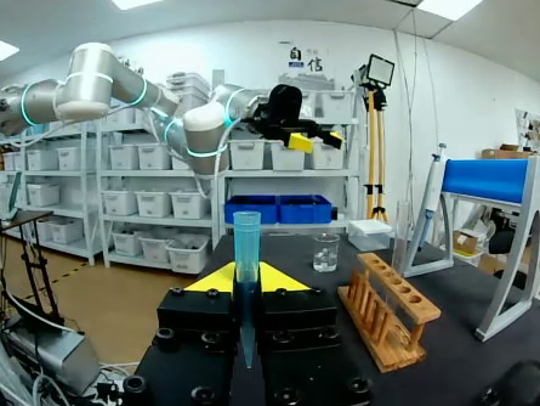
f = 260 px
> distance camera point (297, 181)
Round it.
8 feet
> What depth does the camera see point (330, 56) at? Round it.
8 feet
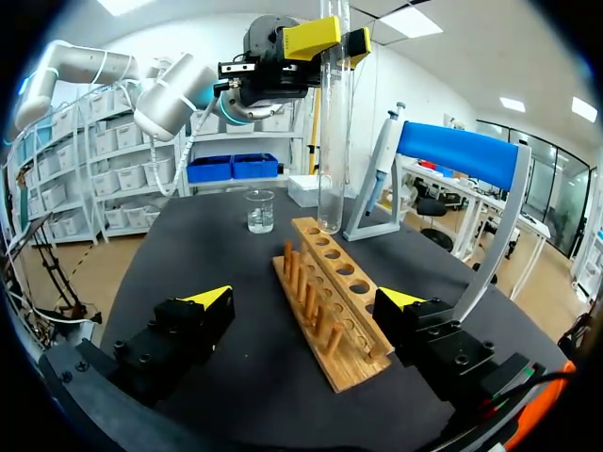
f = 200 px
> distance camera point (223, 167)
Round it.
5 feet
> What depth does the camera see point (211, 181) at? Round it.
5 feet
